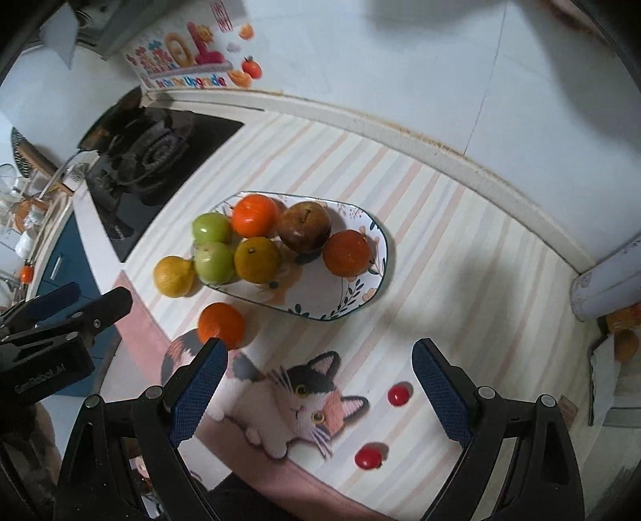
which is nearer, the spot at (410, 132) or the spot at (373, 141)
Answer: the spot at (410, 132)
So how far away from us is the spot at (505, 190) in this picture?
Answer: ~28.3 cm
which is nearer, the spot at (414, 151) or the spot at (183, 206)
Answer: the spot at (414, 151)
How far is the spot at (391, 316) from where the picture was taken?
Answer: ~29.2 cm
